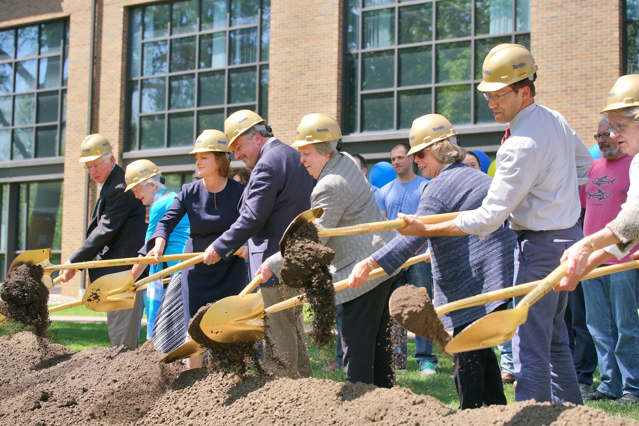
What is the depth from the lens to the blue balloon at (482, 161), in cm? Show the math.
Edge pixels: (474, 149), (486, 173)
Real size across the line of sight ≈ 35.7 cm
Size in the image = √((486 − 474)² + (173 − 149)²) = 27 px
Focal length ≈ 610 px
Distance from the camera = focal length × real size / size in the image = 610 × 35.7 / 27 = 806.6 cm
